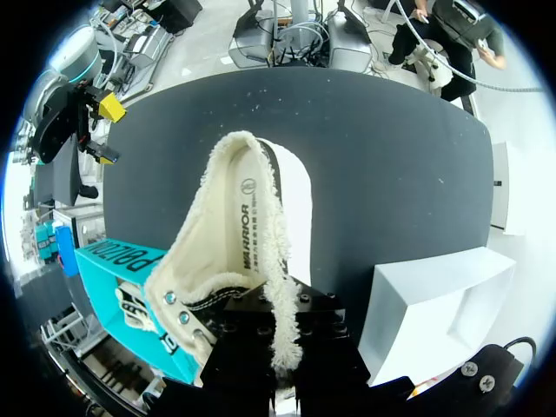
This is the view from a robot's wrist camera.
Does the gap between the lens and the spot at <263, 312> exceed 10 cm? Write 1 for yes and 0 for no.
0

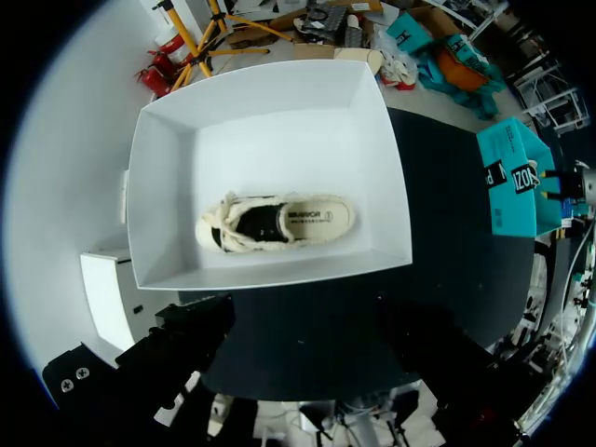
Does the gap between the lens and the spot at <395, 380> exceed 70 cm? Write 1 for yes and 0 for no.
0

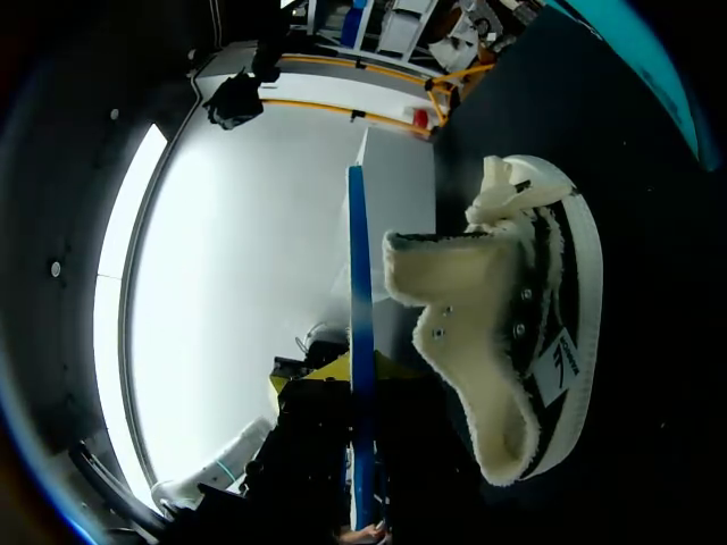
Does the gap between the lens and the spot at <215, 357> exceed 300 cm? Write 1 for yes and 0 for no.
0

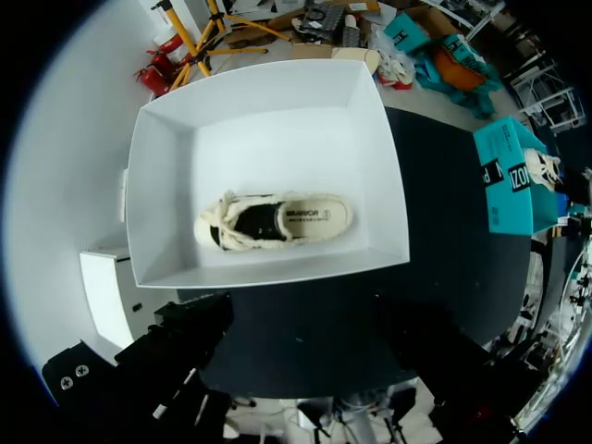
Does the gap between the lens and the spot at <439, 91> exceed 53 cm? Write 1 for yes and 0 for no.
1

